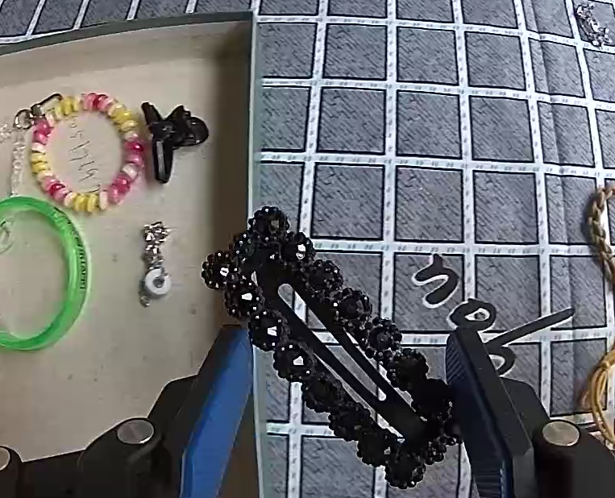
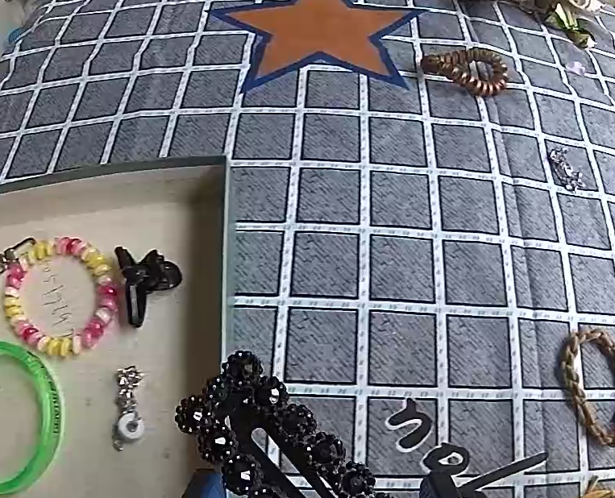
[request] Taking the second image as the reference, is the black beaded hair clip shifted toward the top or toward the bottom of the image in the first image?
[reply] toward the top
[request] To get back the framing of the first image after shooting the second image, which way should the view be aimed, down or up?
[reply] down
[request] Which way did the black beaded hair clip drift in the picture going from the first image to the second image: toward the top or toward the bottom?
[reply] toward the bottom
